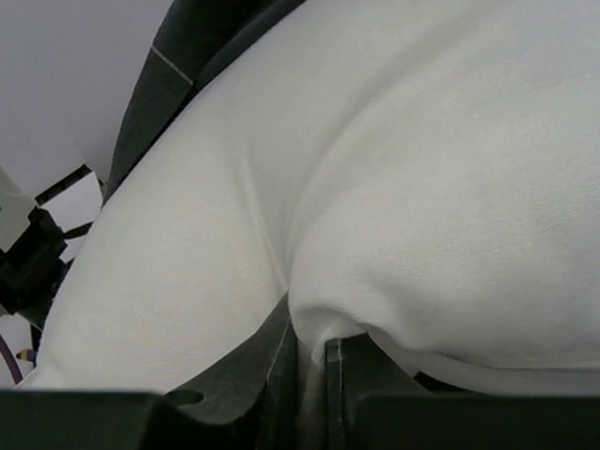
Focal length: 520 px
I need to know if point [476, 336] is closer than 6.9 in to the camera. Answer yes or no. Yes.
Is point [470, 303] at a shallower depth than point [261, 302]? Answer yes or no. Yes.
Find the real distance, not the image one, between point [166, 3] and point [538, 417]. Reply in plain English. The distance separating point [166, 3] and point [538, 417] is roughly 31.1 in.
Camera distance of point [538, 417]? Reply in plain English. The range from the camera to point [538, 417] is 1.3 in.
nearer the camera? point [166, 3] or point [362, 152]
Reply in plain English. Of the two, point [166, 3] and point [362, 152], the one nearest the camera is point [362, 152].
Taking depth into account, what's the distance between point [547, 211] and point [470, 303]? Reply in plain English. The segment joining point [547, 211] and point [470, 303] has a length of 0.9 in.
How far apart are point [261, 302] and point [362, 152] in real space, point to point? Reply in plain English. The estimated distance from point [362, 152] to point [261, 302] is 2.0 in.
